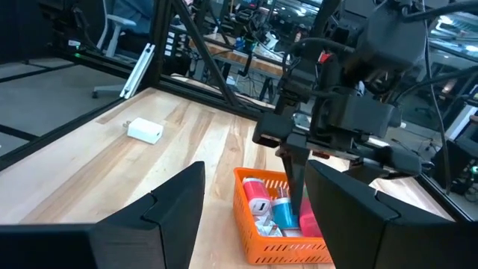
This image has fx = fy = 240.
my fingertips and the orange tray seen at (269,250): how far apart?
The distance from the fingertips to the orange tray seen at (269,250) is 0.176m.
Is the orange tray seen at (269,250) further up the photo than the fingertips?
No.
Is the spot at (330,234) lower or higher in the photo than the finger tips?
The spot at (330,234) is lower in the photo.
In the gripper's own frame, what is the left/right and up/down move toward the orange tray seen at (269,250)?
To line the gripper up with the orange tray seen at (269,250) in its own frame, it should move 0.022m to the right and 0.146m down.
